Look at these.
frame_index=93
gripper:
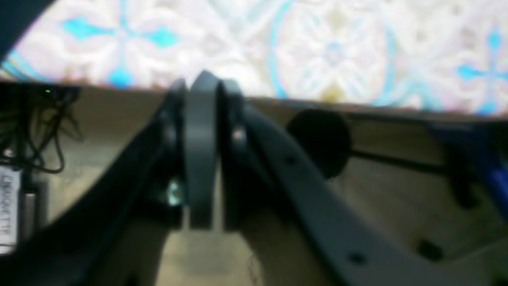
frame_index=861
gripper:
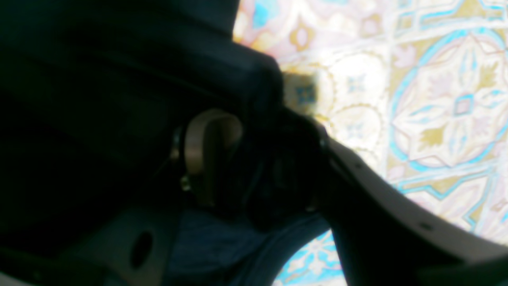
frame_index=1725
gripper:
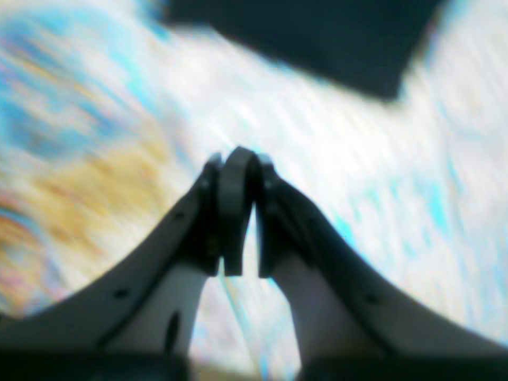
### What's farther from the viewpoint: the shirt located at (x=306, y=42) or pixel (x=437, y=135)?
pixel (x=437, y=135)

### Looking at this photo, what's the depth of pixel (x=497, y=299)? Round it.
around 25cm

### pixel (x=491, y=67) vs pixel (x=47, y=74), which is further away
pixel (x=491, y=67)

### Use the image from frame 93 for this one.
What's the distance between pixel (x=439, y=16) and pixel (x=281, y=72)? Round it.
around 12cm

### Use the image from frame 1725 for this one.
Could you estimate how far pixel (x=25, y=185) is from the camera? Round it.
around 17cm

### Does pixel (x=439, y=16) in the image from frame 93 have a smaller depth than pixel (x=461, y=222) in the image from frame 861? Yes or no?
no

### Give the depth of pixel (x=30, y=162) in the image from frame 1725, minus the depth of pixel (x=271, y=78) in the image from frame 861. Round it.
6cm

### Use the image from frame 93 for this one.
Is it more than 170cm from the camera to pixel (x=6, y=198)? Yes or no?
no

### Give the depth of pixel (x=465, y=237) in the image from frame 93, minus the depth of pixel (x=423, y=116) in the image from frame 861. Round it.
117cm

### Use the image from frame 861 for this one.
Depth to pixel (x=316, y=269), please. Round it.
around 18cm

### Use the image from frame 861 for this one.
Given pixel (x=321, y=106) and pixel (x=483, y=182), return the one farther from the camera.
pixel (x=483, y=182)

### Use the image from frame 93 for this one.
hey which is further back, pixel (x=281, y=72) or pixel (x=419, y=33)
pixel (x=419, y=33)

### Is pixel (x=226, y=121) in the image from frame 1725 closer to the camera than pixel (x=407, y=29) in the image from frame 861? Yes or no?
no

